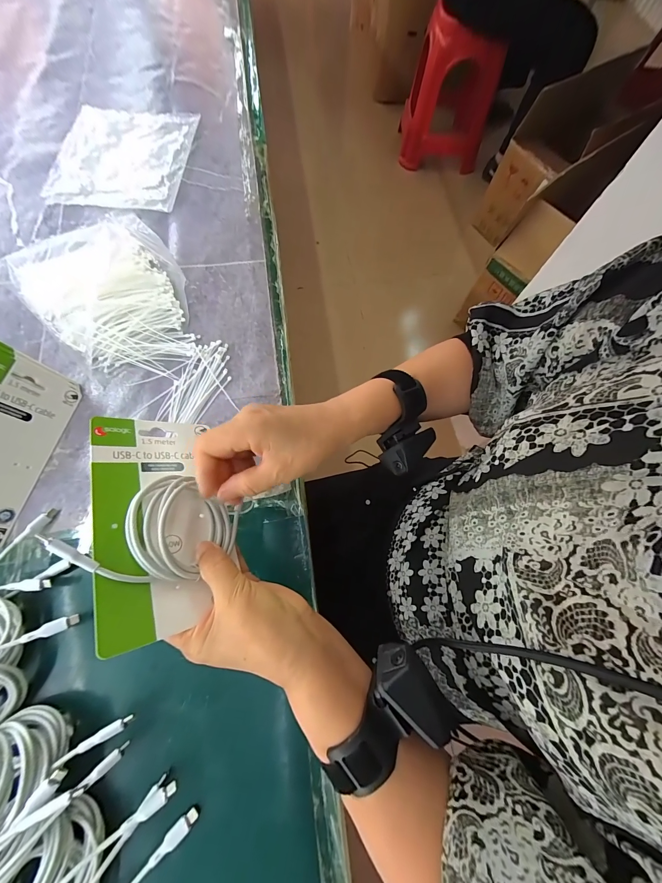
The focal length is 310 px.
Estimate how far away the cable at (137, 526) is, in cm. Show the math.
Edges: (36, 536), (240, 505)
Real size ≈ 15.8 cm
Size in the image = sqrt((240 - 36)^2 + (536 - 505)^2) = 206 px
Distance = focal length * real size / size in the image = 310 * 15.8 / 206 = 23.8 cm
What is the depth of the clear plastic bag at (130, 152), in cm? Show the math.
Edges: (57, 154), (186, 164)
Real size ≈ 20.5 cm
Size in the image = sqrt((186 - 57)^2 + (164 - 154)^2) = 129 px
Distance = focal length * real size / size in the image = 310 * 20.5 / 129 = 49.3 cm
